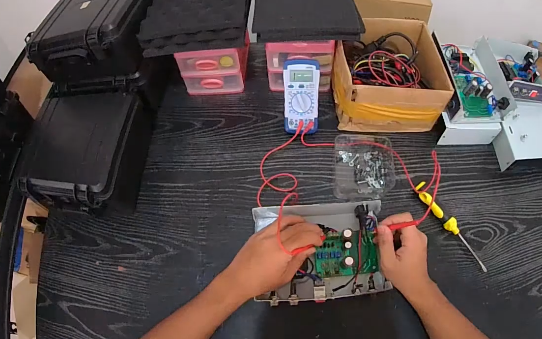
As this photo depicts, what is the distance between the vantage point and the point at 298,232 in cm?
41.1

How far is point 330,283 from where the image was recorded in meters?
0.428

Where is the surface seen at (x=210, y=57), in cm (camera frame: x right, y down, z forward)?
(-12.3, -21.6, 55.8)

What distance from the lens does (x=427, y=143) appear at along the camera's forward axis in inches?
21.75

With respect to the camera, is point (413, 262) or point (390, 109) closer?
point (413, 262)

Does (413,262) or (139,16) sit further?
(139,16)

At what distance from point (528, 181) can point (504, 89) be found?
22.2cm

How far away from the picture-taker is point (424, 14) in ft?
2.549

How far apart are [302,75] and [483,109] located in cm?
37.9

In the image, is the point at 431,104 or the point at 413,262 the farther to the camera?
the point at 431,104

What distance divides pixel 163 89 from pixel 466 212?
0.695 metres

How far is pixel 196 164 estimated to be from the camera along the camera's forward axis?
1.884 ft

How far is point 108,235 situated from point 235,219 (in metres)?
0.255

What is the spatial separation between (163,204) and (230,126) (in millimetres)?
208

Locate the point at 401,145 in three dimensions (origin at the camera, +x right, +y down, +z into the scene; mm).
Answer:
(256, -43, 553)

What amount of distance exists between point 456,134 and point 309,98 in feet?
0.998

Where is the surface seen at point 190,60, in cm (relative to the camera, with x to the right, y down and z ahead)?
(-17.0, -22.1, 58.1)

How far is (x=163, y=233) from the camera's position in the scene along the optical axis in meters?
0.513

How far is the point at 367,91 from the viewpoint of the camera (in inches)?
18.46

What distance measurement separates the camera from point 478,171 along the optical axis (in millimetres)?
515

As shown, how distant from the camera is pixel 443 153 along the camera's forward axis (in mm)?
540
